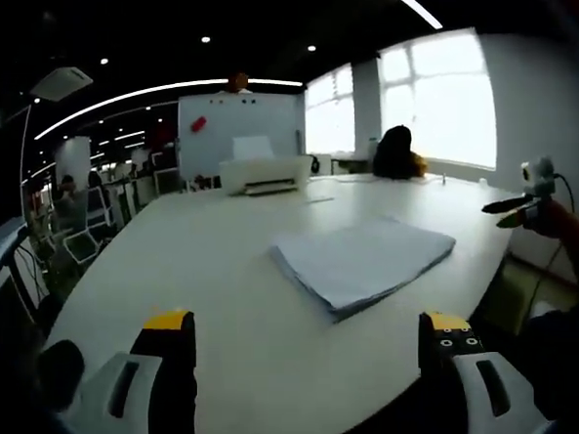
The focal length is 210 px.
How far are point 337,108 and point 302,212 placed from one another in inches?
145.13

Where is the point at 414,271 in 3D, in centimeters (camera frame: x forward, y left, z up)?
(24.2, -17.3, -7.6)

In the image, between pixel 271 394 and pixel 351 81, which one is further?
pixel 351 81

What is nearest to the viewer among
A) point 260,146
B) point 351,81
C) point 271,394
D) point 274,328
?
point 271,394

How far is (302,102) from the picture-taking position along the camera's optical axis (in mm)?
4546

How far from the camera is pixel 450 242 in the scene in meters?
0.29

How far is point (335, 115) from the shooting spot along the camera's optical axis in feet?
11.79

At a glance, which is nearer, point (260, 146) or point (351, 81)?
point (260, 146)

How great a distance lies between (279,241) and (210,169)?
108.8 cm

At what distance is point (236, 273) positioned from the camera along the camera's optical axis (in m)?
0.29

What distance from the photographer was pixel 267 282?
262mm

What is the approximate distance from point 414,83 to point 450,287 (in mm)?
2957

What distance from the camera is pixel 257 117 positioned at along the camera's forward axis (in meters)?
1.32

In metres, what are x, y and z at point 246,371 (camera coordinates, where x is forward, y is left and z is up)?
(0.133, 0.038, -0.128)

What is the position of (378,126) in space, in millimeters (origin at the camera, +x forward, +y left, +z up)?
(2690, -1320, 1371)

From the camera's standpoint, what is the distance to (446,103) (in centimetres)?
164.6

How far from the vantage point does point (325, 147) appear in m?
4.06

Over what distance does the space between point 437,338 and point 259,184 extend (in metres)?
0.91

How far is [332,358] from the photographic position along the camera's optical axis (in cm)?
14.3

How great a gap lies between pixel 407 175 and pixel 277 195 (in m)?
1.00

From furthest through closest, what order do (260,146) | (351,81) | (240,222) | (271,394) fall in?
1. (351,81)
2. (260,146)
3. (240,222)
4. (271,394)

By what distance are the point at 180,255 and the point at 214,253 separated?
71mm

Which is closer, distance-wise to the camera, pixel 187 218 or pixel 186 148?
pixel 187 218
